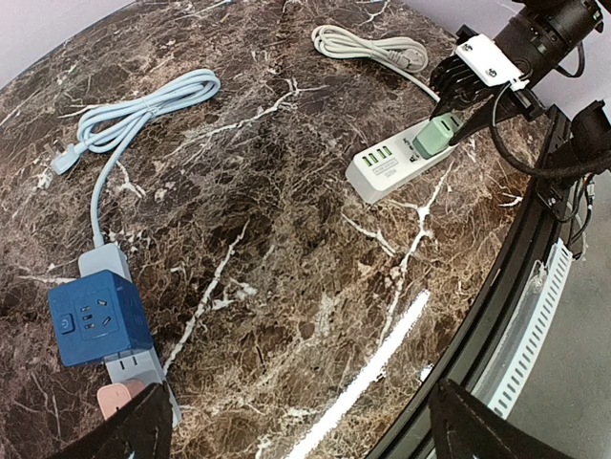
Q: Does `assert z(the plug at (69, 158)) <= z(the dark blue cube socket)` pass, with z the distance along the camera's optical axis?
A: no
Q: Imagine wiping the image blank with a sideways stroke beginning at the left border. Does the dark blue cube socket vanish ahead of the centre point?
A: yes
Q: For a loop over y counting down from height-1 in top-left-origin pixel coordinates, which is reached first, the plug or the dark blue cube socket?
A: the dark blue cube socket
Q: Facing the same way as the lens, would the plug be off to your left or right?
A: left
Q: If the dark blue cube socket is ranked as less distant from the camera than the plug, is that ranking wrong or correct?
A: correct
